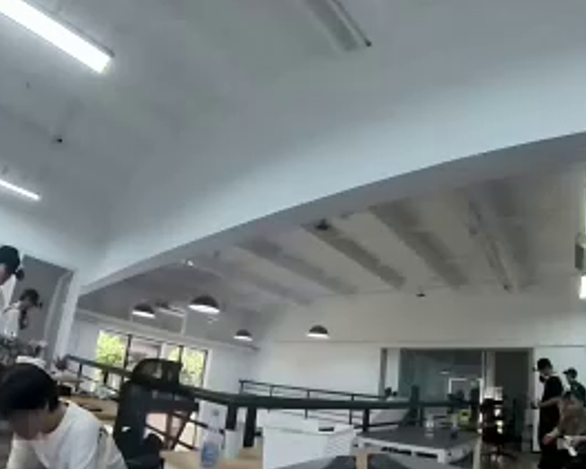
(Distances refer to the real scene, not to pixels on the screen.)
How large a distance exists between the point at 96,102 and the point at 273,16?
2.405 m

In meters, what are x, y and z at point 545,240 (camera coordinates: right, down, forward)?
(3.768, -0.046, 4.209)

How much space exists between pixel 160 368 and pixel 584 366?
687.4 centimetres

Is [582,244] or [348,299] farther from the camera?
[348,299]

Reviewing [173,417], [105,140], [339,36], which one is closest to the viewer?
[173,417]

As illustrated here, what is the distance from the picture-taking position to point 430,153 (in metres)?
1.531

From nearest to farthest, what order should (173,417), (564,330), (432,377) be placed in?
(173,417) < (564,330) < (432,377)

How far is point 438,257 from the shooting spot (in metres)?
5.812

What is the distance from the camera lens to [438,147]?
59.54 inches

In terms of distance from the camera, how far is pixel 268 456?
39.68 inches

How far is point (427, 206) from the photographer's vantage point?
449.8 centimetres

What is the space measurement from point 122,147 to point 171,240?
205.0 cm

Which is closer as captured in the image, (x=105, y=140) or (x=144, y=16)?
(x=144, y=16)

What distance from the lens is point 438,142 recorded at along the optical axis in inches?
60.10

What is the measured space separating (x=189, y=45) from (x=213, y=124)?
3.044 feet

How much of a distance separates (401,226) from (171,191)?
10.717ft

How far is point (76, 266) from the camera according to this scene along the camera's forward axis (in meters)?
5.364

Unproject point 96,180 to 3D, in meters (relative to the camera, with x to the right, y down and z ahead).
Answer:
(-3.161, -0.932, 5.265)

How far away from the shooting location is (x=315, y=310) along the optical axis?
27.692 ft

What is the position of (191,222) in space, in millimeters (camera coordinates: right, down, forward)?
(-911, -119, 3057)

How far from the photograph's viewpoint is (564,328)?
16.232 ft

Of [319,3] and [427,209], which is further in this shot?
[427,209]

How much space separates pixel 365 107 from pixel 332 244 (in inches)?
159.02
